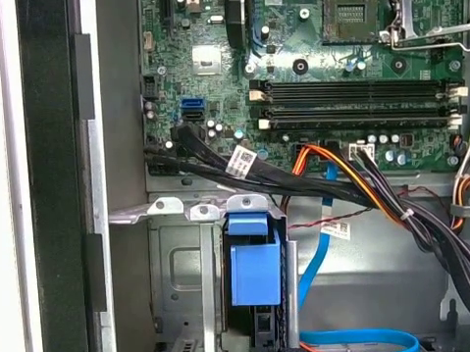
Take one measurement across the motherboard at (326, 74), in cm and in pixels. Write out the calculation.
Real size ~ 24.5 cm
Edge pixels: (142, 74), (462, 74)
Size in pixels = 462 - 142 = 320 px
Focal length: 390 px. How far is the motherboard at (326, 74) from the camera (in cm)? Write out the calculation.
Distance = focal length * real size / size in pixels = 390 * 24.5 / 320 = 29.9 cm
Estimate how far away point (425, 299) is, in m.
0.332
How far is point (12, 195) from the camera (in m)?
0.321
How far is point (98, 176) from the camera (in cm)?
15.2
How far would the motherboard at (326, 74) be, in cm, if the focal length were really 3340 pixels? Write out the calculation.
Distance = focal length * real size / size in pixels = 3340 * 24.5 / 320 = 255.7 cm
